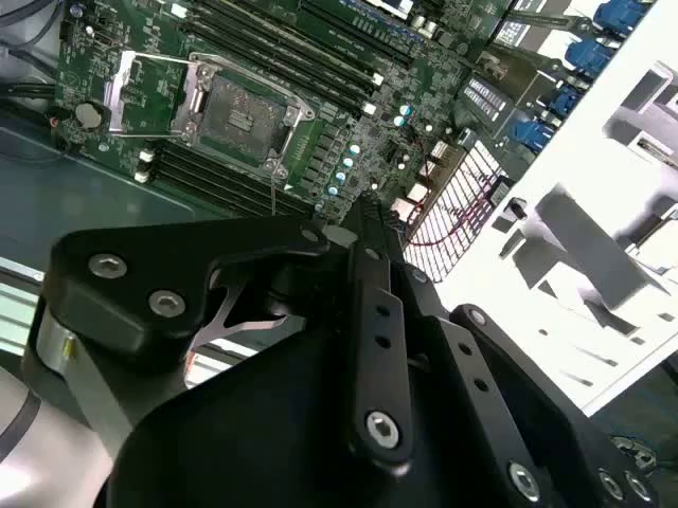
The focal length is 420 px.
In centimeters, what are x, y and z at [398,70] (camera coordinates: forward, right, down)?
(31.4, 4.6, -13.6)

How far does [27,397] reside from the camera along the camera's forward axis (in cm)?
39.4

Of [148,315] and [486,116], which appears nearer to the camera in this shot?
[148,315]

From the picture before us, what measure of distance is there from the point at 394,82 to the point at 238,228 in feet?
0.846

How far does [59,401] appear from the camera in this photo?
0.082 meters

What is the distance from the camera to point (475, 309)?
0.397 feet

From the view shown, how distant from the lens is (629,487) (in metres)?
0.077

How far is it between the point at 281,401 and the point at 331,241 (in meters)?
0.066

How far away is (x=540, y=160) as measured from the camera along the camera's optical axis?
193 mm

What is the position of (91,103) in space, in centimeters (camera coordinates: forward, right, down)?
(33.4, -19.7, -11.9)

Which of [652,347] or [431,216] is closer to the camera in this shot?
[431,216]

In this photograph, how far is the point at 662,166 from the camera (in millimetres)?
358

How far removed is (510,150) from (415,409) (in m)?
0.196

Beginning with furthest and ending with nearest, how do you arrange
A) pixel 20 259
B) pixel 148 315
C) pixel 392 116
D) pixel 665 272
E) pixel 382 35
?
pixel 665 272 → pixel 392 116 → pixel 382 35 → pixel 20 259 → pixel 148 315

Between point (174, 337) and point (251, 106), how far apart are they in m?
0.294

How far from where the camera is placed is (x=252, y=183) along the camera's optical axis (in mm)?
366

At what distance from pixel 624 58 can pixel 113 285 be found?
0.665 ft

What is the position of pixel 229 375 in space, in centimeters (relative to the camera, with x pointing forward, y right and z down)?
(6.9, -1.8, 2.0)

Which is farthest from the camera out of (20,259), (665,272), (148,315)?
(665,272)

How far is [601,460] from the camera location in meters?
0.080

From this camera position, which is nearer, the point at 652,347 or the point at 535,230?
the point at 535,230

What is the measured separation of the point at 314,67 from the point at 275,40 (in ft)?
0.108

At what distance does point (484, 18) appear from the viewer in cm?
29.4
